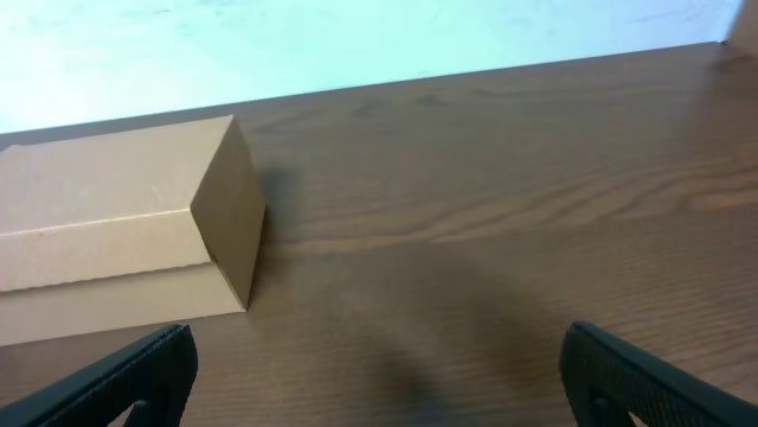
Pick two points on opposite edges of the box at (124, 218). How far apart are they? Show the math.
True size ≈ 15.6 cm
Endpoints: (113, 134), (139, 323)
Size in the image = √((139 − 113)² + (323 − 134)²) = 191 px
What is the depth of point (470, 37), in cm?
56.5
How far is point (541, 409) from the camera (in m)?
0.221
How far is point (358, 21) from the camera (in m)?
0.543
